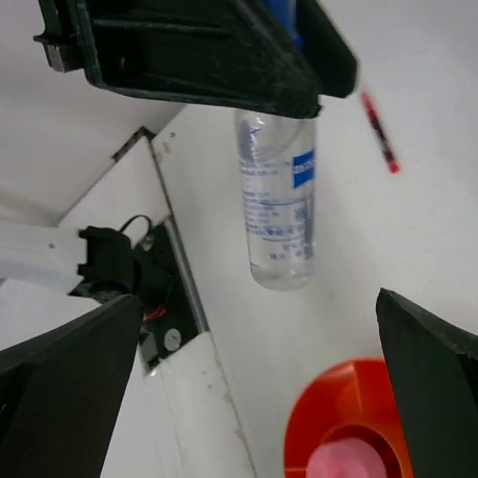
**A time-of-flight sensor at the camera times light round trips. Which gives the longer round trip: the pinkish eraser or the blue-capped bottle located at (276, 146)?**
The pinkish eraser.

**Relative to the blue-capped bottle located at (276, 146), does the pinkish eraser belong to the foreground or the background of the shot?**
The background.

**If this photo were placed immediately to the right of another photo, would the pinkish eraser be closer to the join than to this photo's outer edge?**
No.

